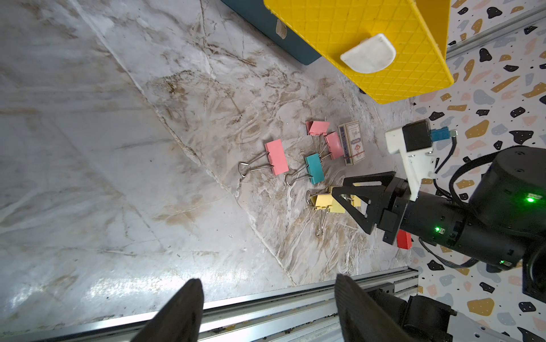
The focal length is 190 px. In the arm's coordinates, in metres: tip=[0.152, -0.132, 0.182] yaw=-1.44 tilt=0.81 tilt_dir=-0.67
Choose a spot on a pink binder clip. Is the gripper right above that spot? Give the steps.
Pink binder clip: at (273, 147)
Going straight down, the gripper lands at: (184, 229)
Gap right in the picture ≈ 0.126 m
Gap up in the picture ≈ 0.106 m
Picture right, in the arm's axes = (cos(yaw), sin(yaw)) = (cos(-1.44), sin(-1.44)) = (0.130, -0.991)
Picture up, in the arm's axes = (-sin(yaw), cos(yaw)) = (0.991, 0.130)
Move = gap right × picture right + gap up × picture up = 0.126 × (0.130, -0.991) + 0.106 × (0.991, 0.130) = (0.121, -0.111) m
Target = tip + move = (0.152, -0.132) + (0.121, -0.111) = (0.273, -0.243) m
Distance to move = √(0.121² + (-0.111)²) = 0.164 m
Lined up (within 0.02 m)? 0.164 ≥ 0.02, so no
